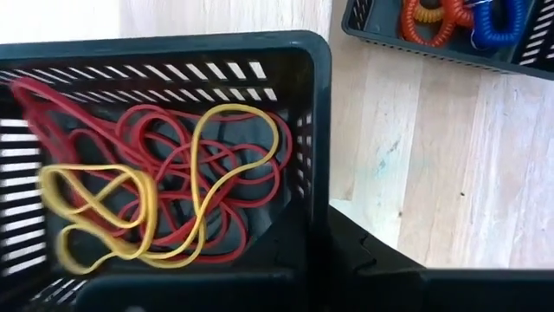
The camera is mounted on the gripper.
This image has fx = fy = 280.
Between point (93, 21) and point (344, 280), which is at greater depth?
point (93, 21)

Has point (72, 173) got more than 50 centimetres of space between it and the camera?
no

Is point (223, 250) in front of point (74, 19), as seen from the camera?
yes

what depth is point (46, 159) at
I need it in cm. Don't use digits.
twenty-two centimetres

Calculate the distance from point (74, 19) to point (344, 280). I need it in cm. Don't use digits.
thirty-eight centimetres

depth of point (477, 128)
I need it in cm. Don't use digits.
twenty-five centimetres

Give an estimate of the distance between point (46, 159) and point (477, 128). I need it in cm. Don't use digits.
thirty-six centimetres

